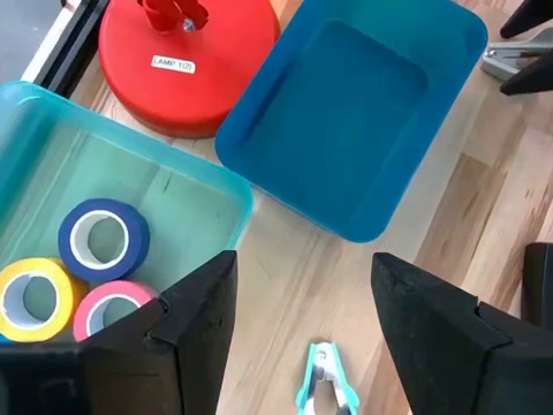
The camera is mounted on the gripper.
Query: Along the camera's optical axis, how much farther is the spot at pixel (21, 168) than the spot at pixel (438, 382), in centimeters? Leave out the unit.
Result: 21.7
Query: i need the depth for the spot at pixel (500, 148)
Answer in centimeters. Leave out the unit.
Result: 32.5
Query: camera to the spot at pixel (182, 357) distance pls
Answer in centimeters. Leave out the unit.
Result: 6.0
